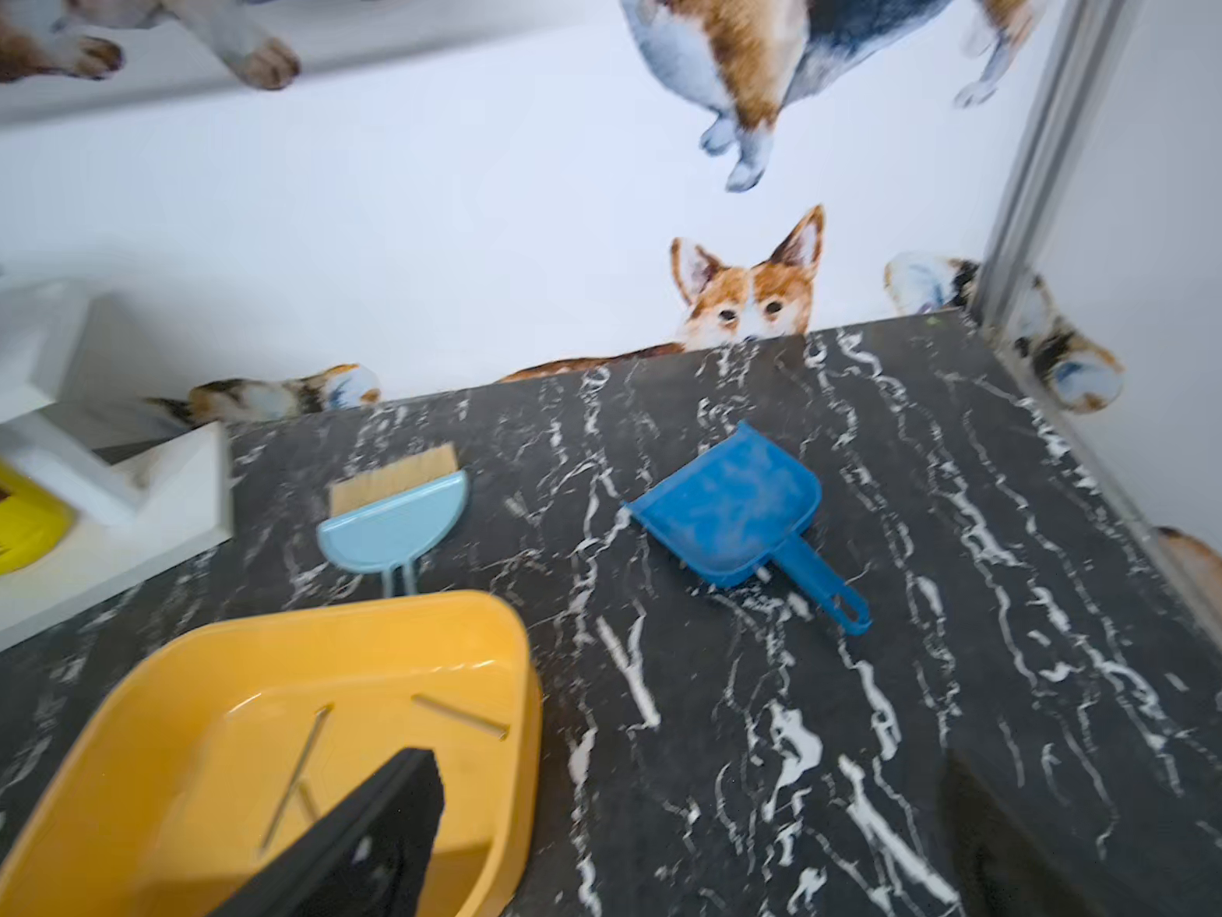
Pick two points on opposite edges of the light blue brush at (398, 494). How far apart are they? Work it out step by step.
Real size ~ 11.3 cm
Opposite edges: (355, 572), (422, 452)
Apparent size = sqrt((422 - 355)**2 + (572 - 452)**2) = 137 px
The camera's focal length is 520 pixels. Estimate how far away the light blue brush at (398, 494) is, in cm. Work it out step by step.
Depth = focal length * real size / apparent size = 520 * 11.3 / 137 = 42.9 cm
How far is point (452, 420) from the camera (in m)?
0.518
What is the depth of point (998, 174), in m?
0.496
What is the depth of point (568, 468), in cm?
46.0
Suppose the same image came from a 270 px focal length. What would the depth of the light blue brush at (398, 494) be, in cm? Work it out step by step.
Depth = focal length * real size / apparent size = 270 * 11.3 / 137 = 22.3 cm
